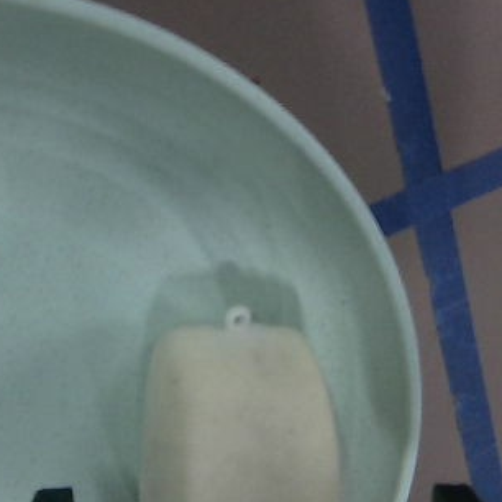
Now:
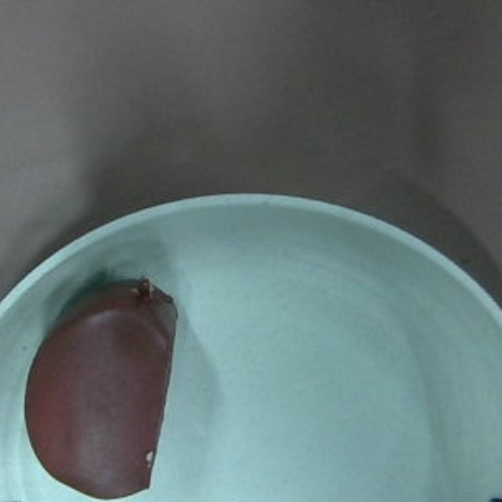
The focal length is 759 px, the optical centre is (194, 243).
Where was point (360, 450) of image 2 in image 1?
[139, 393]
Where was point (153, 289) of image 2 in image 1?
out of view
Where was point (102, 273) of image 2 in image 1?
out of view
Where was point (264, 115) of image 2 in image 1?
out of view
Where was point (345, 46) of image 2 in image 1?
out of view
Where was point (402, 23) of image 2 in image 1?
out of view
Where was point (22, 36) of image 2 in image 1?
out of view
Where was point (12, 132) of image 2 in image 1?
out of view
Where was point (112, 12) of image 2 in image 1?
out of view
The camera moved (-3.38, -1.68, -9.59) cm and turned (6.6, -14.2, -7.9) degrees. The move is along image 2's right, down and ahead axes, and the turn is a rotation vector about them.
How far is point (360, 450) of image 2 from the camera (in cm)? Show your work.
Match in image 1: (139, 393)
Lens distortion: small
Without the rotation = (139, 393) rotated by (-6.6, 14.2, 7.9) degrees = (302, 492)
Disparity in x = 302 − 360 = -58 px
Pixels from centre = 302 − 194 = 108 px
Depth = (focal length × move right − pixels from centre × move ahead) ÷ disparity = (759 × (-3.38) − 108 × (-9.59)) ÷ (-58) = (-2565.42 − (-1035.72)) ÷ (-58) = -1529.7 ÷ (-58) = 26.4 cm
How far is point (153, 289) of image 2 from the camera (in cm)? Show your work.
Match in image 1: out of view, so can't triangulate
Depth by eye ≈ 23.5 cm
